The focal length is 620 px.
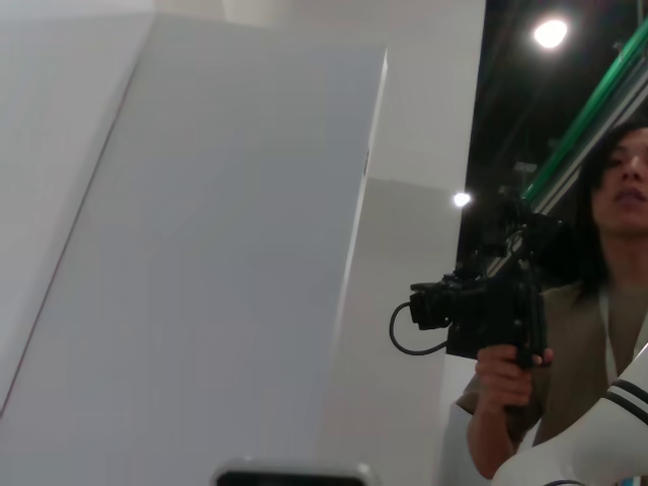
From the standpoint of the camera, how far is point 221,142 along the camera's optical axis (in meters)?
0.912

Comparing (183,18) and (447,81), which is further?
(447,81)

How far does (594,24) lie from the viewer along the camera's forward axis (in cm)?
335.5

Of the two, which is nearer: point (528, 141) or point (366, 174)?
point (366, 174)

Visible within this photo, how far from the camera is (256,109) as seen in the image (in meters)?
0.939

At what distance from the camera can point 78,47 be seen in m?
0.788

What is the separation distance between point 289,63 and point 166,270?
0.390 m

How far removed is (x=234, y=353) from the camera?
0.783m

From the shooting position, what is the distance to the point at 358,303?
6.470 ft

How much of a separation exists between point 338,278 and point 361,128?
24.8cm

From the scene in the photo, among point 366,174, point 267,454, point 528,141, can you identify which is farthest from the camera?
point 528,141

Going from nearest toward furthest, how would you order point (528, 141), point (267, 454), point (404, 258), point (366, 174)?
point (267, 454) → point (366, 174) → point (404, 258) → point (528, 141)

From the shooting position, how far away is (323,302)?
817 millimetres

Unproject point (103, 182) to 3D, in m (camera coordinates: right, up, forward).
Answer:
(-0.301, 0.089, 0.874)

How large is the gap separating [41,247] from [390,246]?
1402 mm

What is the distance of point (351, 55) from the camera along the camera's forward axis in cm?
98.9

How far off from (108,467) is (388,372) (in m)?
1.270

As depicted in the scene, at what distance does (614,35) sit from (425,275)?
218.6 cm

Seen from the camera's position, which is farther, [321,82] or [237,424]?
[321,82]

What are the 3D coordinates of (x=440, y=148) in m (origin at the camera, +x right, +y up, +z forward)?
(0.438, 0.346, 2.188)

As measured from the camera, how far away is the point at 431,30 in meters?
2.364

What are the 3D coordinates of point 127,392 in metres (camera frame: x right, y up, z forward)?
(-0.232, -0.179, 0.758)

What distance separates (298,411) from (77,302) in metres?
0.317
